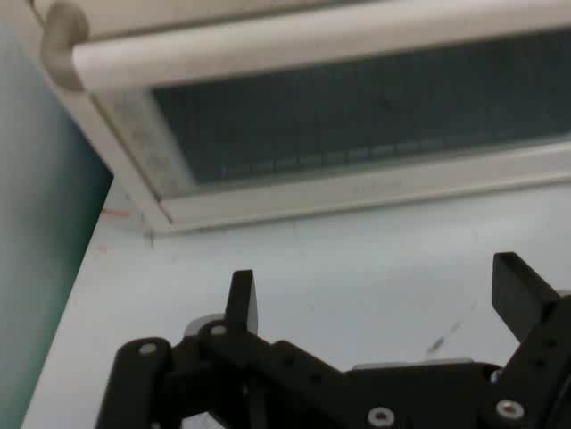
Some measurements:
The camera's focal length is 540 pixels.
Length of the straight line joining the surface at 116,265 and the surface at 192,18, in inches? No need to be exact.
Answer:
12
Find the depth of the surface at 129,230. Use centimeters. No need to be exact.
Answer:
55
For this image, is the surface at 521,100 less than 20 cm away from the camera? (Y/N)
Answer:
N.
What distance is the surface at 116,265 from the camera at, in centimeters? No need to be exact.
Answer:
53
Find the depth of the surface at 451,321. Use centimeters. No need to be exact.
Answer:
43
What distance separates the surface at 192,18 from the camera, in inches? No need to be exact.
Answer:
11
